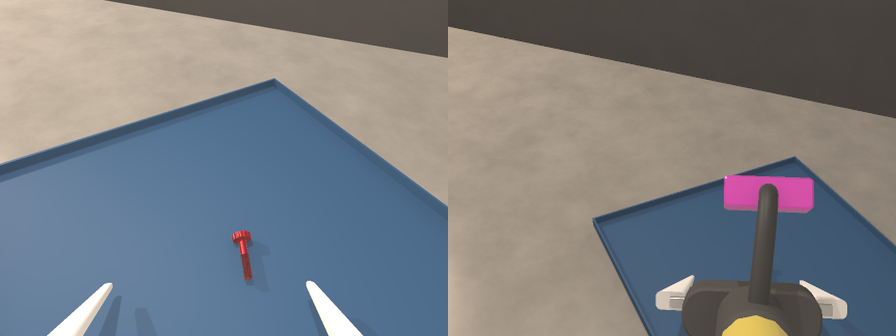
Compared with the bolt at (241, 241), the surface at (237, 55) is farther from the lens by 0.185 metres.
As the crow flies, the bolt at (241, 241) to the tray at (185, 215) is 0.045 metres.
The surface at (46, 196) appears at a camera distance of 0.180 metres.
